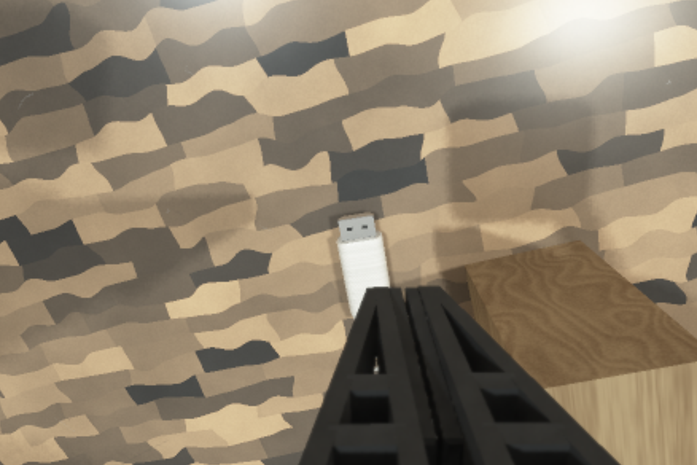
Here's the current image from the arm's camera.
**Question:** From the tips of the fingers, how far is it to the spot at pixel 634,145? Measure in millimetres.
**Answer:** 136

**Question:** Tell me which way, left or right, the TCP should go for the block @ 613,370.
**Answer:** right

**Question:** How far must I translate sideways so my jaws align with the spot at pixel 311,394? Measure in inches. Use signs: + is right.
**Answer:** -1

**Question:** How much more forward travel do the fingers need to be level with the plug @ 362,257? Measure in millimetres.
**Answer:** 84

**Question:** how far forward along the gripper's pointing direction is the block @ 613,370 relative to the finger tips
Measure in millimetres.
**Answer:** 23

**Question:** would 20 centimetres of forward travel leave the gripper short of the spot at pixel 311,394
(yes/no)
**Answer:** No

